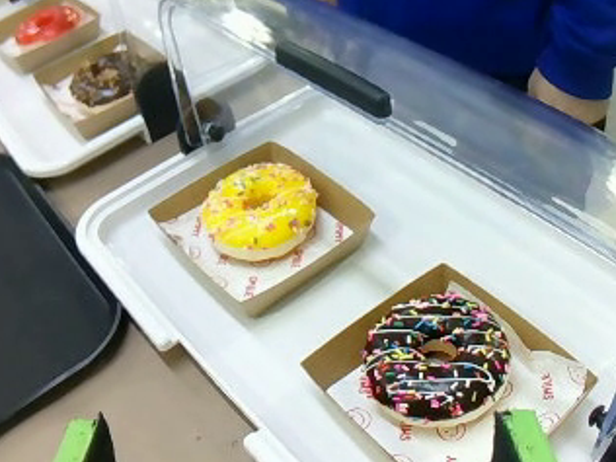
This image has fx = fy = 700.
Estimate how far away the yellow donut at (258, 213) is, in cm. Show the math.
Physical size ≈ 9.0 cm
Opposite edges: (208, 230), (315, 194)
Size in the image = √((315 − 208)² + (230 − 194)²) = 113 px
Distance from the camera = focal length × physical size / size in the image = 700 × 9.0 / 113 = 55.8 cm
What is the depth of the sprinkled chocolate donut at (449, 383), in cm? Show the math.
Physical size ≈ 9.0 cm
Opposite edges: (365, 370), (507, 347)
Size in the image = √((507 − 365)² + (370 − 347)²) = 144 px
Distance from the camera = focal length × physical size / size in the image = 700 × 9.0 / 144 = 43.8 cm
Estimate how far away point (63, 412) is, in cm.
46.7
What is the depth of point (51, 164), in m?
0.64
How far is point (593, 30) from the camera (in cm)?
64.3
